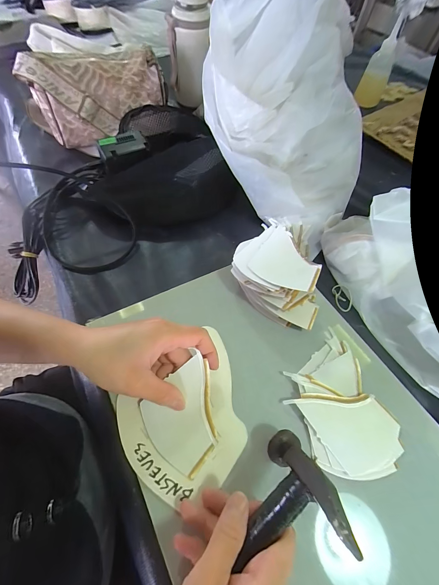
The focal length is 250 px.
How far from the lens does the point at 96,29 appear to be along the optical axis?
0.695m

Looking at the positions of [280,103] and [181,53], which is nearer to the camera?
[280,103]

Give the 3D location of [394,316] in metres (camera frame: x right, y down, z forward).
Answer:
(0.245, 0.034, 0.355)

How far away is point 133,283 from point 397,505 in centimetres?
37.9

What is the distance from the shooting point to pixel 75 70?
1.419ft

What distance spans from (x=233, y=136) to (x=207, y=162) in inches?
2.60

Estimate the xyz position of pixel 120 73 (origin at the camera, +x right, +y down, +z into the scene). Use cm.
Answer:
(-17.7, -39.3, 45.5)

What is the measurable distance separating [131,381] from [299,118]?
1.385 feet

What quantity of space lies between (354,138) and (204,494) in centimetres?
51.8

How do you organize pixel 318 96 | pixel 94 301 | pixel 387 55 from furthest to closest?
pixel 387 55
pixel 318 96
pixel 94 301

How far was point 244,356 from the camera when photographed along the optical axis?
29.5 cm

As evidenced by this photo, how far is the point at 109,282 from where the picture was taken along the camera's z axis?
0.358 meters

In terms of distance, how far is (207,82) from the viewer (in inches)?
14.16

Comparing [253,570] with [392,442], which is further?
[392,442]

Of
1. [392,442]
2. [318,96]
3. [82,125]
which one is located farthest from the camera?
[82,125]

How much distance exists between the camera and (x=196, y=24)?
0.489 metres

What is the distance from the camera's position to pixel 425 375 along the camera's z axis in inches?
11.97

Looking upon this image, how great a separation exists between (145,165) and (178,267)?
0.175 m

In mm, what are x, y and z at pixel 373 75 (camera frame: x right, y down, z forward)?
(380, -537, 631)

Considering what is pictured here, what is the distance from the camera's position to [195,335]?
24.3cm

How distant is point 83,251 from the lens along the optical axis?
0.380 metres

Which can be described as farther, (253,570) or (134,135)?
(134,135)

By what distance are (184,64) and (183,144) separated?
0.310 metres
